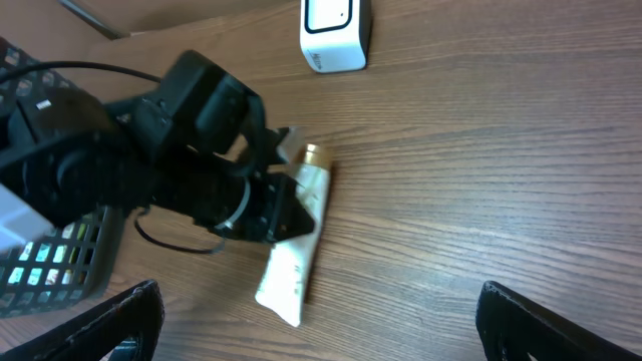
pixel (214, 205) depth (from camera) (inches) = 10.7
pixel (70, 125) depth estimate (inches) = 7.4
pixel (192, 36) vs pixel (465, 278) nearer camera = pixel (465, 278)
range to pixel (228, 295) (inches) = 17.9
d(pixel (70, 125), pixel (214, 205)) (inches) = 4.5
spatial distance pixel (228, 295) to pixel (465, 278) (inches) = 12.2
nearer the camera, pixel (111, 97) or pixel (578, 50) = pixel (578, 50)
